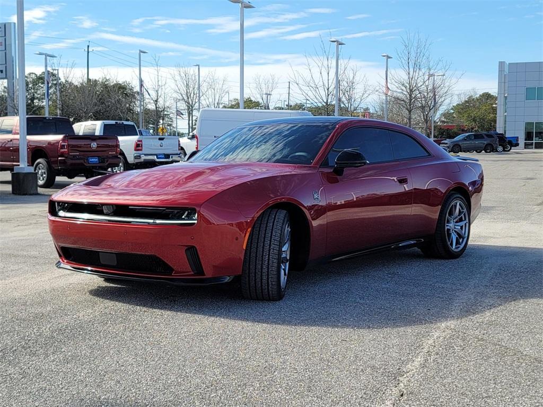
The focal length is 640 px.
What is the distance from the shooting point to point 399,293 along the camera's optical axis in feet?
16.7

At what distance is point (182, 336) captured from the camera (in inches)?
155

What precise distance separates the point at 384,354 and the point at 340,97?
39.0 metres

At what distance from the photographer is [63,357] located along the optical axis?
11.7 ft

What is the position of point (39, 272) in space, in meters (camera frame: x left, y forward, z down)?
(2.13, 5.91, 0.64)

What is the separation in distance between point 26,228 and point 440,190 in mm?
6019

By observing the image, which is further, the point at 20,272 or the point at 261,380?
the point at 20,272

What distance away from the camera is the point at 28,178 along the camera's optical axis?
15062 mm

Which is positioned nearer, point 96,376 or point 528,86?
point 96,376

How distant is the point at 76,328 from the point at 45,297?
0.98 meters

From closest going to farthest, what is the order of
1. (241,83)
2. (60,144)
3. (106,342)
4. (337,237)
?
(106,342) < (337,237) < (60,144) < (241,83)

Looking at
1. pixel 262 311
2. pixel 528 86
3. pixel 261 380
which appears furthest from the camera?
pixel 528 86

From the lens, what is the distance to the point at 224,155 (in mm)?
5949

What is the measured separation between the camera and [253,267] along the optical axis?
4602mm

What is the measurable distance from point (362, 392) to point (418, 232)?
11.6 ft

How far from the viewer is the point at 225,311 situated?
4.52 metres

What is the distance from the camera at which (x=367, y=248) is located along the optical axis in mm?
5750

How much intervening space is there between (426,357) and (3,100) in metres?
52.7

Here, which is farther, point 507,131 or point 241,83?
point 507,131

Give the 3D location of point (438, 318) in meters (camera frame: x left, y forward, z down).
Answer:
(-1.14, 4.39, 0.78)

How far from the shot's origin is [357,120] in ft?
20.1

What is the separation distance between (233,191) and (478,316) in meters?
1.92

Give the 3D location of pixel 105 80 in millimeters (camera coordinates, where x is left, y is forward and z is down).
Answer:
(14793, 57406, -11006)
